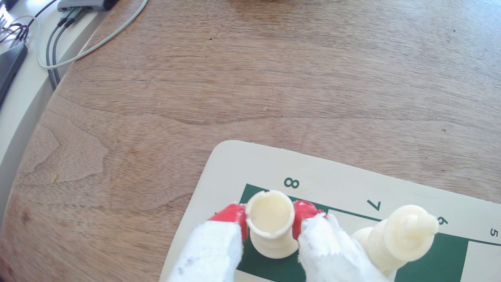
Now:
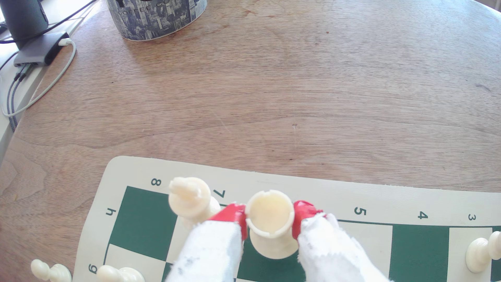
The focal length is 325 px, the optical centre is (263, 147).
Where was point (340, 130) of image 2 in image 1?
[480, 143]
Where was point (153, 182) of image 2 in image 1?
[286, 183]
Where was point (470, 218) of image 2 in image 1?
out of view
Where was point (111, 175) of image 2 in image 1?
[219, 165]
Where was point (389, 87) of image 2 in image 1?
out of view
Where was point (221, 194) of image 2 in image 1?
[376, 206]
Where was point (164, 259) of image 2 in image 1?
out of view
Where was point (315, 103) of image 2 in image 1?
[459, 109]
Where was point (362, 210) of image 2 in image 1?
[495, 231]
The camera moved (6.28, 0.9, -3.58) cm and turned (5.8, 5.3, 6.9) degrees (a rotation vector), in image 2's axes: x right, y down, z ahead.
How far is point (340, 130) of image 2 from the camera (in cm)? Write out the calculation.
In image 1: (480, 143)
Lens distortion: too large to triangulate
Estimated depth ~ 18.7 cm
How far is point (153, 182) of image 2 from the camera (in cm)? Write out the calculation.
In image 1: (286, 183)
Lens distortion: too large to triangulate
Estimated depth ~ 17.4 cm
